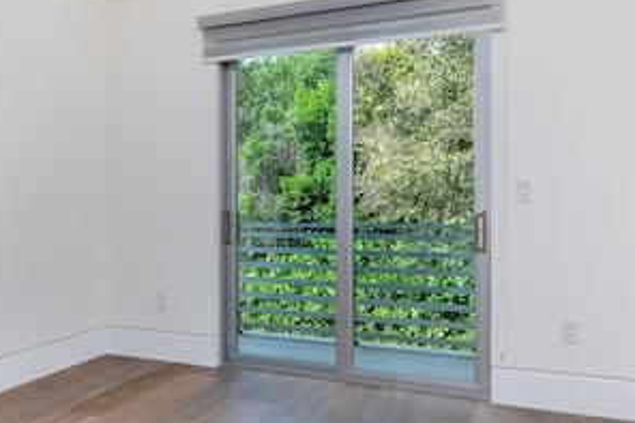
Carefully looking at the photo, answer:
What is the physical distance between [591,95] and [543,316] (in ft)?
3.71

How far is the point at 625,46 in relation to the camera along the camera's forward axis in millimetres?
2645

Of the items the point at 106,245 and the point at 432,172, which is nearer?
the point at 432,172

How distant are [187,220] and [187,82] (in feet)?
2.98

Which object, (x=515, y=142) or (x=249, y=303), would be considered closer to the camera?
(x=515, y=142)

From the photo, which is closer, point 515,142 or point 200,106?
point 515,142

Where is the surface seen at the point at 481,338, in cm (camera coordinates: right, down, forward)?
(87, 68, 291)

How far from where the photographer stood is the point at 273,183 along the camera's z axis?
11.2 feet

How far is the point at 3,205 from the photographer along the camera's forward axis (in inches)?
116

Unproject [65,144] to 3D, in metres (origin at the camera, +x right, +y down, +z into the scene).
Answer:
(-1.64, -0.43, 3.36)

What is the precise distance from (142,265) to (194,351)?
0.69 metres

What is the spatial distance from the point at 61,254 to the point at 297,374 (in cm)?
168

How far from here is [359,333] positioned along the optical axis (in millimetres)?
3187

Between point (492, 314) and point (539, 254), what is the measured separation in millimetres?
396

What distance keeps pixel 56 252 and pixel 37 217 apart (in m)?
0.26

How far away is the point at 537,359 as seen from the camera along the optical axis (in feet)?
9.16

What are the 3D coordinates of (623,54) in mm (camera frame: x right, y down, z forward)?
(1479, -763, 2650)

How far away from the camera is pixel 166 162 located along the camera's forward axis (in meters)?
3.54

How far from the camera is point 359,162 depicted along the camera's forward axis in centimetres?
317

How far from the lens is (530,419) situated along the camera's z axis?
2.64 m

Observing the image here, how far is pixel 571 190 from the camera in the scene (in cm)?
273
